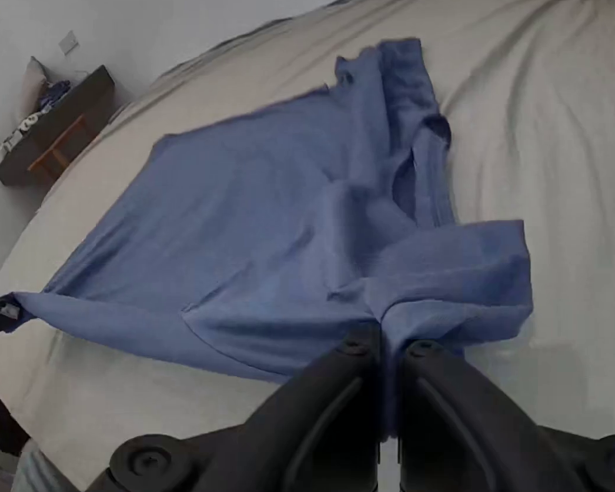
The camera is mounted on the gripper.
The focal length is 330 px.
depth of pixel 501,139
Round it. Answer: Looking through the camera, pixel 501,139 is about 29 centimeters away.
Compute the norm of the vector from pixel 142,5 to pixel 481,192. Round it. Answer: Pixel 481,192 lies at a distance from pixel 142,5 of about 174 centimeters.
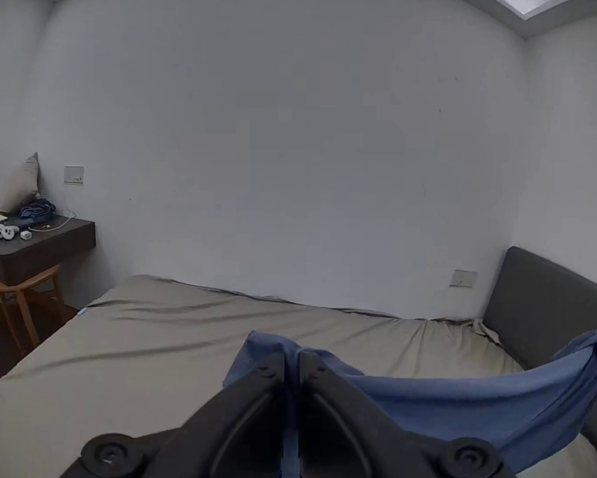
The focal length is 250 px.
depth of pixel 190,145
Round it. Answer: Looking through the camera, pixel 190,145 is about 99 centimeters away.
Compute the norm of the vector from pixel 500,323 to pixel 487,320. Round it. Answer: Pixel 487,320 lies at a distance from pixel 500,323 of about 12 centimeters.
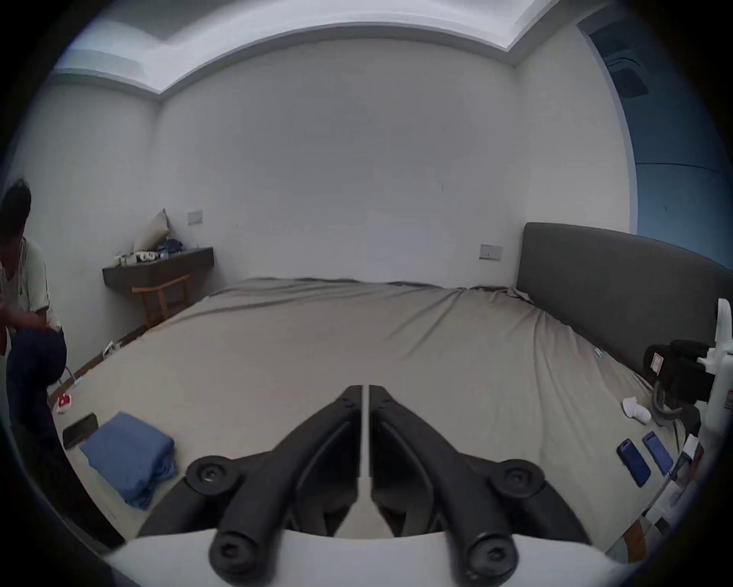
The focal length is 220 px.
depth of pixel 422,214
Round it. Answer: Looking through the camera, pixel 422,214 is about 126 centimeters away.
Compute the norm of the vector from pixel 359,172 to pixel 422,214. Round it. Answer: Pixel 422,214 lies at a distance from pixel 359,172 of about 47 centimeters.
